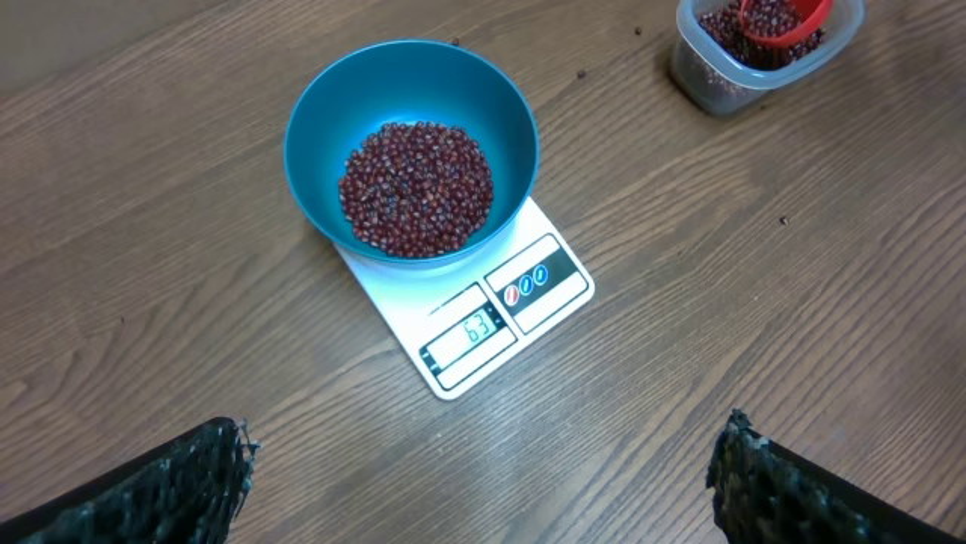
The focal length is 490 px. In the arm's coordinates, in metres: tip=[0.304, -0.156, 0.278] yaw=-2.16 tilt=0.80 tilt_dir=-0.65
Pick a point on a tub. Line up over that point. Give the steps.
Tub: pixel (710, 76)
Where the gripper would land: (456, 447)
Offset right in the picture ≈ 0.210 m
Offset up in the picture ≈ 0.307 m
Picture right, in the arm's axes = (cos(yaw), sin(yaw)) = (cos(-2.16), sin(-2.16)) = (-0.556, -0.831)
Picture up, in the arm's axes = (-sin(yaw), cos(yaw)) = (0.831, -0.556)
Move = offset right × picture right + offset up × picture up = 0.210 × (-0.556, -0.831) + 0.307 × (0.831, -0.556) = (0.138, -0.345) m
New position = tip + move = (0.304, -0.156) + (0.138, -0.345) = (0.442, -0.501) m
Distance to move = √(0.138² + (-0.345)²) = 0.372 m
Already lined up (within 0.02 m)? 0.372 ≥ 0.02, so no
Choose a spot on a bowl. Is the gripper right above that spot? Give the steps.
Bowl: pixel (411, 106)
Where the gripper would land: (456, 447)
Offset right in the picture ≈ -0.046 m
Offset up in the picture ≈ 0.253 m
Picture right, in the arm's axes = (cos(yaw), sin(yaw)) = (cos(-2.16), sin(-2.16)) = (-0.556, -0.831)
Picture up, in the arm's axes = (-sin(yaw), cos(yaw)) = (0.831, -0.556)
Move = offset right × picture right + offset up × picture up = -0.046 × (-0.556, -0.831) + 0.253 × (0.831, -0.556) = (0.236, -0.102) m
New position = tip + move = (0.304, -0.156) + (0.236, -0.102) = (0.540, -0.258) m
Distance to move = √(0.236² + (-0.102)²) = 0.257 m
Lined up (within 0.02 m)? 0.257 ≥ 0.02, so no
